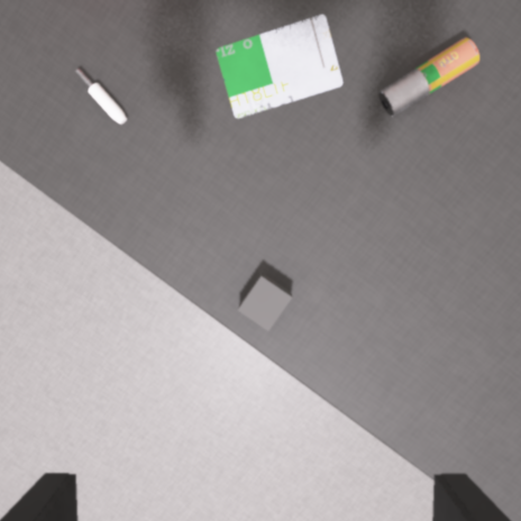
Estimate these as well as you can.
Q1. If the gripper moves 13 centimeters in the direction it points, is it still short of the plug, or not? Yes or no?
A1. yes

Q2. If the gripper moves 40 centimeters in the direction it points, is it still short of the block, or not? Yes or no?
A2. no

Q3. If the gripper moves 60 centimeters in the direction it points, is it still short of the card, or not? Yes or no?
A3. no

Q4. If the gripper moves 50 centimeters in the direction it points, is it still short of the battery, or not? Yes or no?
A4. no

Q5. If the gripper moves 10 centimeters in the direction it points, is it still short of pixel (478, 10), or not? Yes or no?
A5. yes

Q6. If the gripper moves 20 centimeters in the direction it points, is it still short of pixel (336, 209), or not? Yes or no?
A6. yes

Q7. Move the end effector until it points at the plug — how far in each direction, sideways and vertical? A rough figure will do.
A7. left 11 centimeters / up 18 centimeters

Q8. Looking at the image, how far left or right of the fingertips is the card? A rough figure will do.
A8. right 2 centimeters

